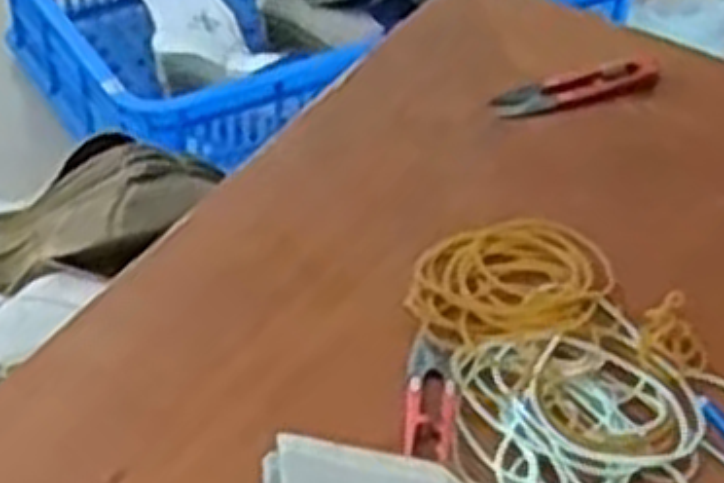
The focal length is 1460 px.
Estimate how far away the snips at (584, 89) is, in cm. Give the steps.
Edge pixels: (492, 110), (658, 69)
Physical size ≈ 9.6 cm
Size in the image = √((658 - 492)² + (110 - 69)²) = 171 px
Depth = focal length · physical size / size in the image = 1460 · 9.6 / 171 = 82.0 cm
